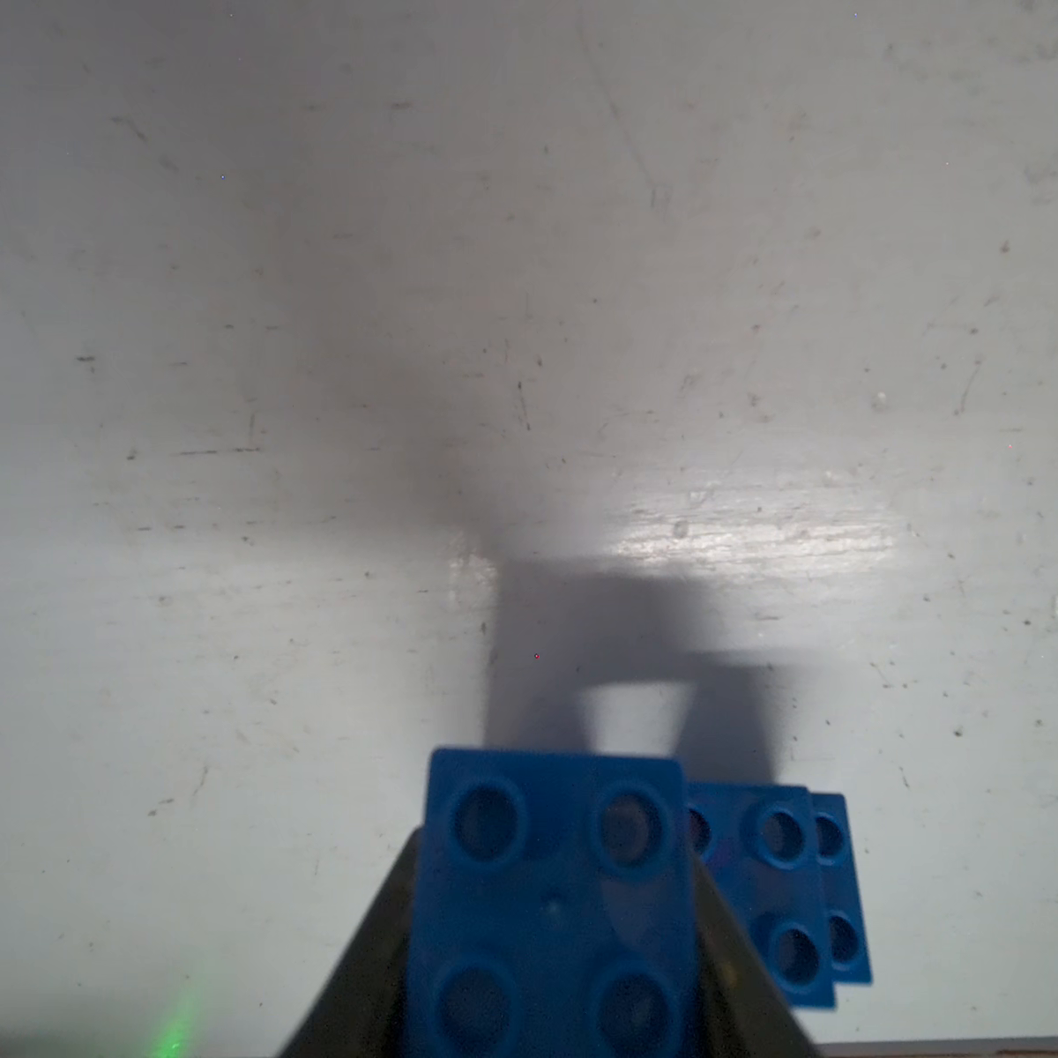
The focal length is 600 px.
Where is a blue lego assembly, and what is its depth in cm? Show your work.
Pixel: (549, 960)
Edges: (413, 901), (693, 914)
Size in pixels = √((693 - 413)² + (914 - 901)²) = 280 px
Actual size ≈ 3.2 cm
Depth = focal length · actual size / size in pixels = 600 · 3.2 / 280 = 6.9 cm
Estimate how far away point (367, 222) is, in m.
0.10
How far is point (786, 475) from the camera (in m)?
0.12
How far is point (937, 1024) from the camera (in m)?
0.20
